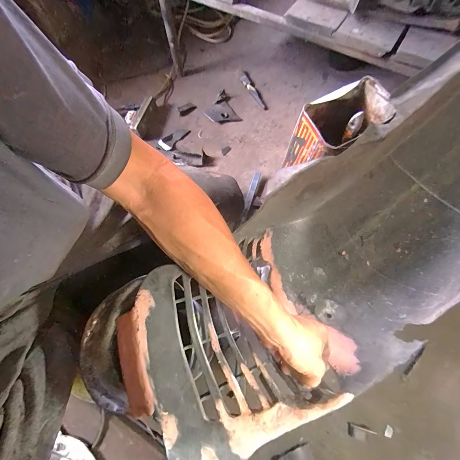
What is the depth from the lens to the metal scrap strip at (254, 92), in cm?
80.1
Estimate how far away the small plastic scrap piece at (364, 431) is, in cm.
46.3
